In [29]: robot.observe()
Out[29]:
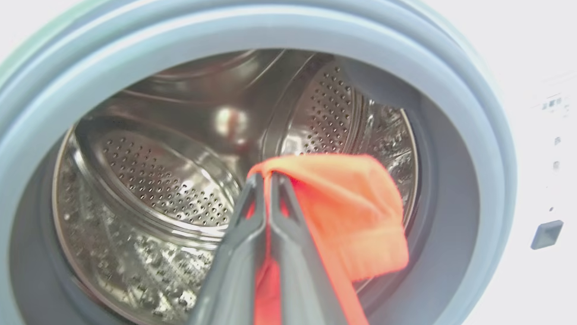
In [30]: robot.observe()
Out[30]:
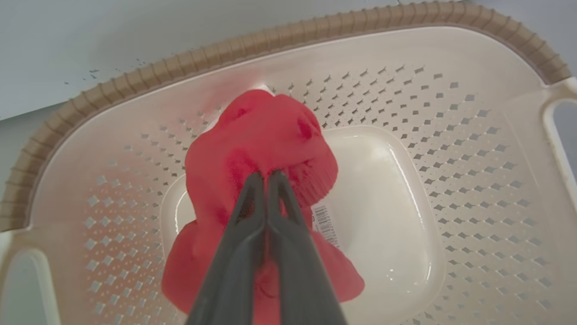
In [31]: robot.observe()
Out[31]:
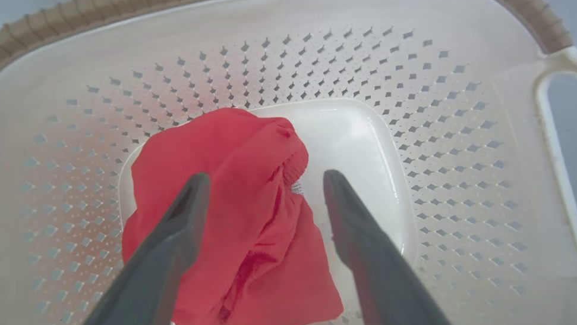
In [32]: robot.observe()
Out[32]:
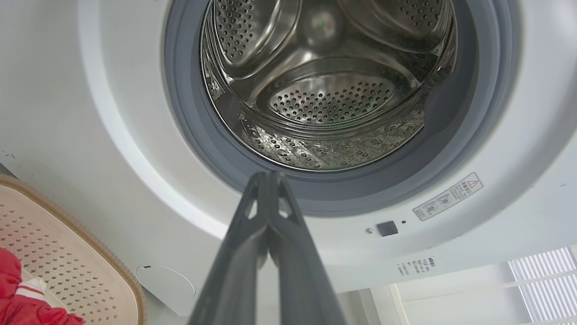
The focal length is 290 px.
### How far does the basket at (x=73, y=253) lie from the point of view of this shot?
37.7 cm.

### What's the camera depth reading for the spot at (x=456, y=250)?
38.6 cm.

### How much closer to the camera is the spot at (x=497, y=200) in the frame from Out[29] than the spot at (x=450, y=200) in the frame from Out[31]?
5.2 cm.

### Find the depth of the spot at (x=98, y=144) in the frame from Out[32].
35.6 cm.

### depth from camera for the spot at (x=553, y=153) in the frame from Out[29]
18.2 cm.

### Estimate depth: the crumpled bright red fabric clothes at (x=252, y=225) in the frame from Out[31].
16.4 cm.

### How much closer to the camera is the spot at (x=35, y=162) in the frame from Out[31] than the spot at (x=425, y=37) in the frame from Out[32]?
45.9 cm.

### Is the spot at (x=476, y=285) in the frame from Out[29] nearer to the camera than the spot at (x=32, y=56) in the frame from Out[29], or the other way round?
The spot at (x=32, y=56) in the frame from Out[29].

